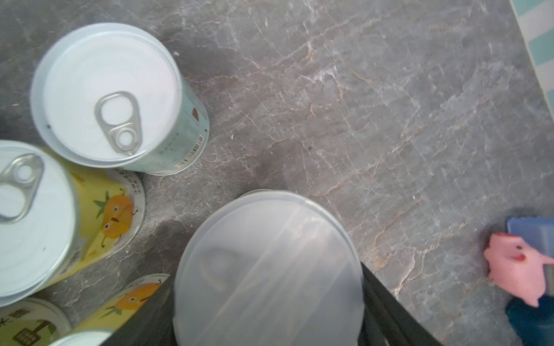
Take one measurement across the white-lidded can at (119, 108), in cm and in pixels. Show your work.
Real size ≈ 7.4 cm
Edges: (112, 167), (130, 26)
Apparent size = √((130 - 112)² + (167 - 26)²) = 142 px
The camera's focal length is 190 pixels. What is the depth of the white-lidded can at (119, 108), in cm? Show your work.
Distance = focal length · real size / apparent size = 190 · 7.4 / 142 = 9.9 cm
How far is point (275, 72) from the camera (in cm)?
17.8
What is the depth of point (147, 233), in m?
0.156
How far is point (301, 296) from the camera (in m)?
0.073
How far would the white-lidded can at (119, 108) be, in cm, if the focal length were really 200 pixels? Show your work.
Distance = focal length · real size / apparent size = 200 · 7.4 / 142 = 10.4 cm
